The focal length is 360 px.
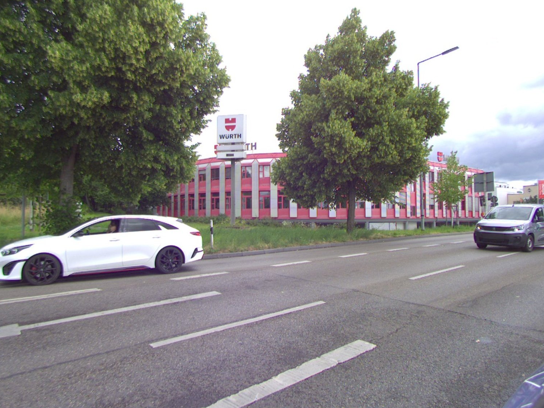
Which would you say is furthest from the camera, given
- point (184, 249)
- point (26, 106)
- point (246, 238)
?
point (246, 238)

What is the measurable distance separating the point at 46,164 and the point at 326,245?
1111 cm

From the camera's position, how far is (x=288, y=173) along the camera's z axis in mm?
19462

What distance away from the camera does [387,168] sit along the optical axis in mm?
22586

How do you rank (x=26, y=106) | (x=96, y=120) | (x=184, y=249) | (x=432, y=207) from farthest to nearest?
(x=432, y=207) → (x=26, y=106) → (x=96, y=120) → (x=184, y=249)

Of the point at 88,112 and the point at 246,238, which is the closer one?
the point at 88,112

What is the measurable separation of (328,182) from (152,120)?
1150cm

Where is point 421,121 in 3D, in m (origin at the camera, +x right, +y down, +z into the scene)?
(7.37, -3.93, 18.27)

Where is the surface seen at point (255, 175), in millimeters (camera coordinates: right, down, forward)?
(-1893, -3047, 40308)

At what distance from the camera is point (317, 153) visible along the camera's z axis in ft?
63.0

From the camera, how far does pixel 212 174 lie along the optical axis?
50.5 meters

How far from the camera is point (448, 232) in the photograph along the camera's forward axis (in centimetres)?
2472

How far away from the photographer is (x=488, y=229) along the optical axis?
14.4 metres

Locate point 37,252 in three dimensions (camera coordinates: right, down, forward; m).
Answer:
(-4.75, 0.95, 6.97)

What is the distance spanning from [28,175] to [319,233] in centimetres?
1143

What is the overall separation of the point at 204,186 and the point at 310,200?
87.1 feet

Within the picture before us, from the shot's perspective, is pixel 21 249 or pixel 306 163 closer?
pixel 21 249

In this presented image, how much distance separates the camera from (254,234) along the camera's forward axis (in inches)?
557

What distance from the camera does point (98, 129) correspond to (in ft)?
34.4

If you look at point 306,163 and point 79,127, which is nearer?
point 79,127

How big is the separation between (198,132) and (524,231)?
12.3 metres

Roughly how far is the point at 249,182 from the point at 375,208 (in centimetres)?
1445

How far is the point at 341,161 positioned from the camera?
17.5 m
